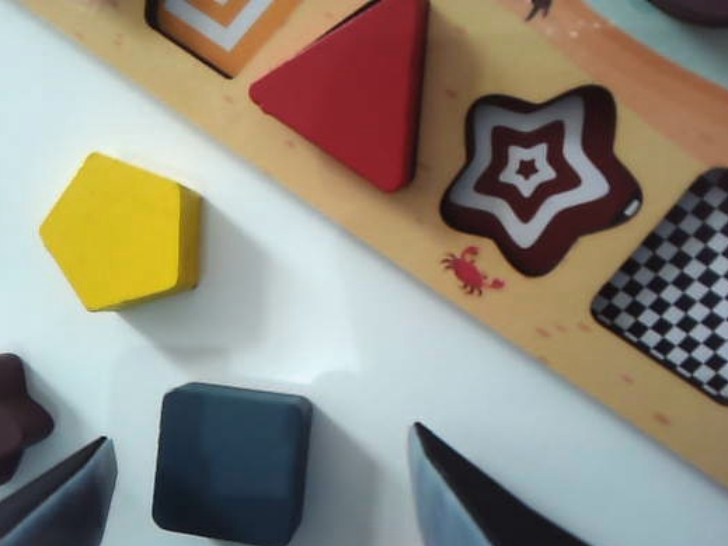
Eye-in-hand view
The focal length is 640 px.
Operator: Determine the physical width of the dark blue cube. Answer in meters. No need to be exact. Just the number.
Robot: 0.03
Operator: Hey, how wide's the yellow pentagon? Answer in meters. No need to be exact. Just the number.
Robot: 0.04
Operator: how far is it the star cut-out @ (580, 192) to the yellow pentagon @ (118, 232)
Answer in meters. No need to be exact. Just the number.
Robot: 0.09
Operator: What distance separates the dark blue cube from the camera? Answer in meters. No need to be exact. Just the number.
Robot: 0.14
